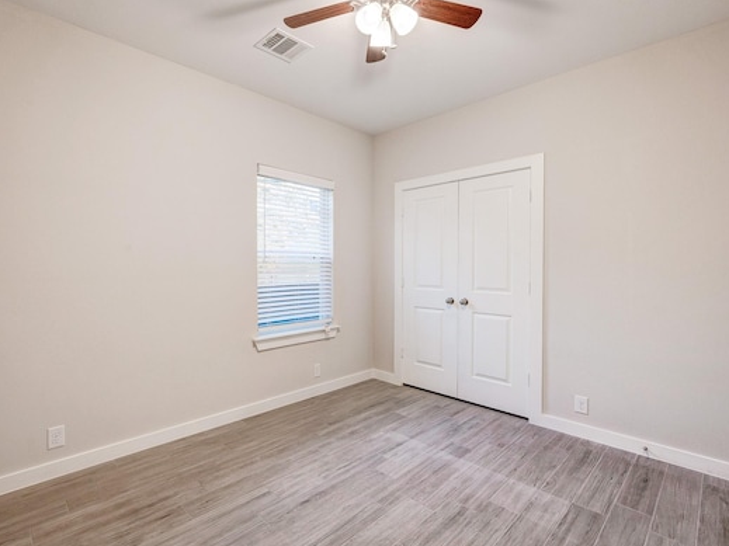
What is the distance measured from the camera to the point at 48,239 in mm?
2129

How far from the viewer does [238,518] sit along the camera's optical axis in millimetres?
1911

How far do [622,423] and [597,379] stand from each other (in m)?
0.32

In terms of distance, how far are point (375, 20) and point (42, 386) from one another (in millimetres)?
2811

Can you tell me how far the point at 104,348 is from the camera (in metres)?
2.37

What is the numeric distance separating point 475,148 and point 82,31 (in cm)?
320

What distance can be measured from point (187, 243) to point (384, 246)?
224 centimetres

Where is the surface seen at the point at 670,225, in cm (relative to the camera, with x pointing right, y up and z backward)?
(205, 32, -272)

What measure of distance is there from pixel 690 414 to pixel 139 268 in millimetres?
3866

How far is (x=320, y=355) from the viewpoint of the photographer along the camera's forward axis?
3843mm

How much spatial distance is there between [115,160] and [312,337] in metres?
2.28

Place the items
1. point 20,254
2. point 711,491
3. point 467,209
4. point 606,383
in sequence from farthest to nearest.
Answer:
point 467,209 > point 606,383 > point 711,491 > point 20,254

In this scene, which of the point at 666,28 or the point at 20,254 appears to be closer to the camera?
the point at 20,254

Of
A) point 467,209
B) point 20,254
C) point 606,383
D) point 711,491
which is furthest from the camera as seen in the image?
point 467,209

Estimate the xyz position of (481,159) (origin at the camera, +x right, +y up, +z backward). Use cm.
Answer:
(106, 106, -357)

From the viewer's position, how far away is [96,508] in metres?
1.92

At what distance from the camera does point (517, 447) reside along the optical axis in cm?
286

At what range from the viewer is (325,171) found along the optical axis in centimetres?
386

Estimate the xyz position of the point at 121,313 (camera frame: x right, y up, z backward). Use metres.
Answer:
(-1.70, -0.28, -2.45)

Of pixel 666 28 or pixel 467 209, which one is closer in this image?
pixel 666 28

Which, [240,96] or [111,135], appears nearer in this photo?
[111,135]

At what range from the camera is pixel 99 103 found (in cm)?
233

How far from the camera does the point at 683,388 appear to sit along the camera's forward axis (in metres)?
2.68
